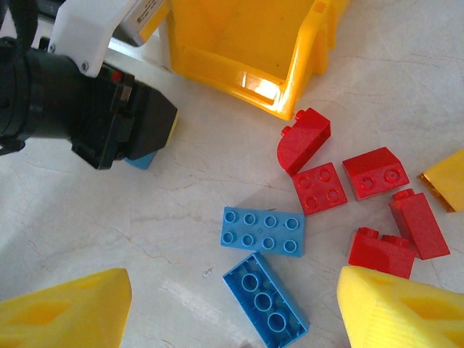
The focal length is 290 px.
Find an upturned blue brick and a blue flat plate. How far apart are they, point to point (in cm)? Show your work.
Upturned blue brick: pixel (264, 299), depth ≈ 21.0 cm
Blue flat plate: pixel (263, 231), depth ≈ 21.6 cm
Offset across the image ≈ 4.9 cm
Depth offset = 21.6 − 21.0 = 0.6 cm
Straight-line distance = √(offset across the image² + depth offset²) = √(4.9² + 0.6²) = 4.9 cm
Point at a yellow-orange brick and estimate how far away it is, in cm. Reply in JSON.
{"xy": [446, 180], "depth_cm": 18.4}
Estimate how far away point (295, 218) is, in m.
0.207
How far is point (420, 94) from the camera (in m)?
0.212
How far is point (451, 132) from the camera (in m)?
0.201
